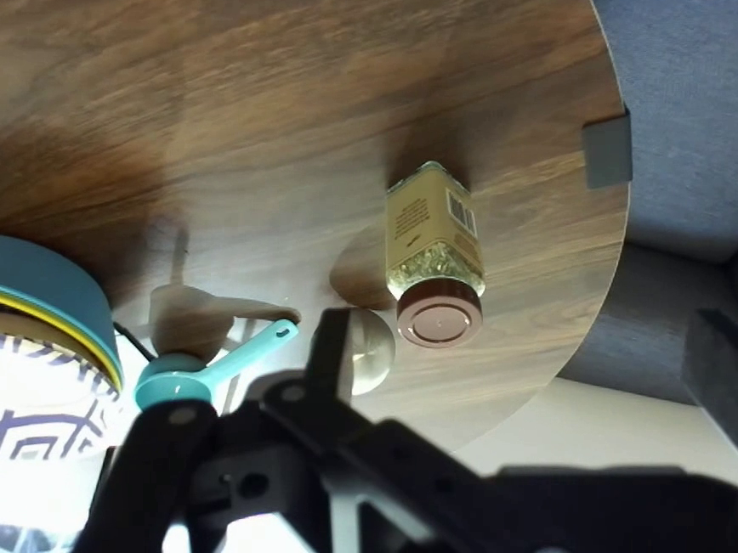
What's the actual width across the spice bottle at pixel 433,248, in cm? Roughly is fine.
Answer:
5
